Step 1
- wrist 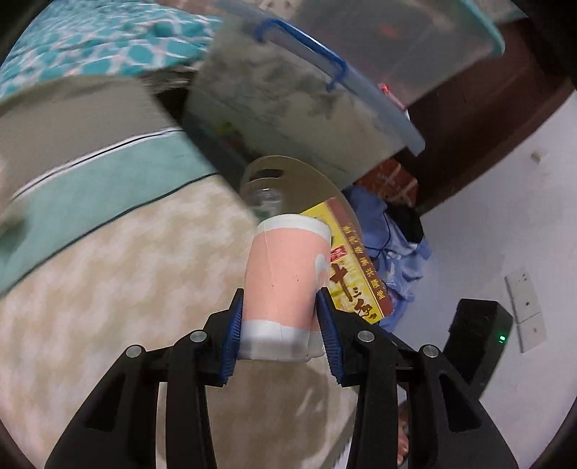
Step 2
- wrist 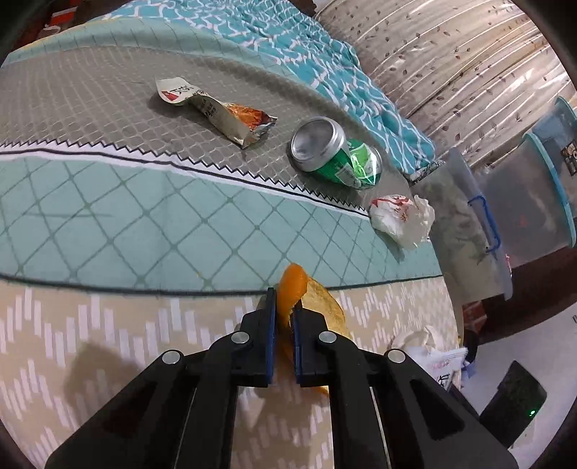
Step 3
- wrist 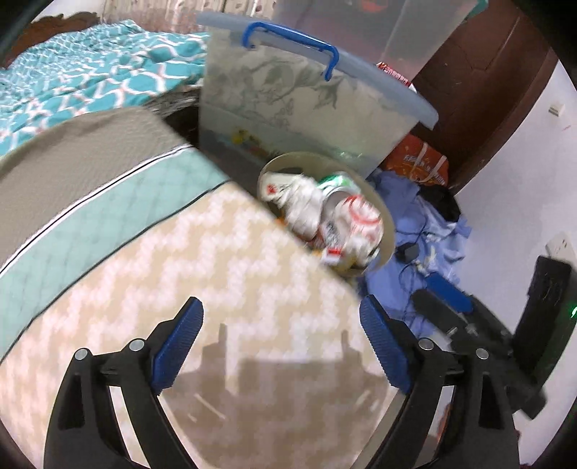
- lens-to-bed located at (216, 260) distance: 18.2 cm.
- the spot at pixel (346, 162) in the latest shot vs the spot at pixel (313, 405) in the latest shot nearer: The spot at pixel (313, 405) in the latest shot.
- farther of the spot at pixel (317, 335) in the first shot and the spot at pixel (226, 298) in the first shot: The spot at pixel (226, 298) in the first shot.
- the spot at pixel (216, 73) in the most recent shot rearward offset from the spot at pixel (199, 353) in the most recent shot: 18.5 cm.
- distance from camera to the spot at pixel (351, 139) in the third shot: 32.4 cm.
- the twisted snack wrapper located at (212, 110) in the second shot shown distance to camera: 16.0 cm.
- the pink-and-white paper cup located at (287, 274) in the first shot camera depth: 11.3 cm.
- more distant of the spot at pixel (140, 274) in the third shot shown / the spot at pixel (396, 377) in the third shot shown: The spot at pixel (140, 274) in the third shot shown.
